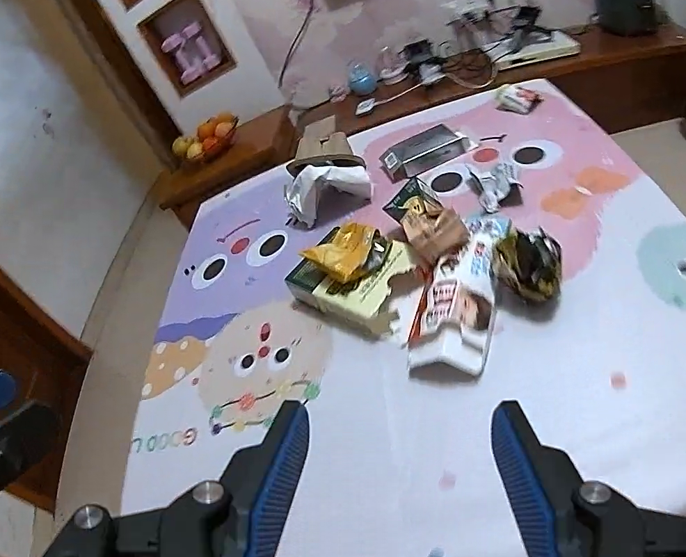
<question>Camera distance of pixel [353, 287]?</question>
<answer>1.3 feet</answer>
<question>camera to pixel [91, 291] distance pls</question>
<answer>7.1 feet</answer>
<question>Pixel [177, 202] and pixel [64, 120]: which is further from the camera?</question>
<answer>Pixel [64, 120]</answer>
<question>Distance of pixel [145, 17] from camera < 7 feet? True or false?</question>
<answer>True</answer>
<question>does pixel [384, 540] exceed 0.4 feet in distance from the camera
True or false?</question>
<answer>True</answer>
<question>Compute the norm of the vector from pixel [145, 17] to pixel [177, 202].</question>
<answer>2.5 feet</answer>
<question>Can you tell how far pixel [63, 108] is from the camera?</question>
<answer>7.1 feet</answer>
<question>Distance of pixel [384, 540] relative to pixel [91, 291]?</question>
<answer>8.0 feet</answer>
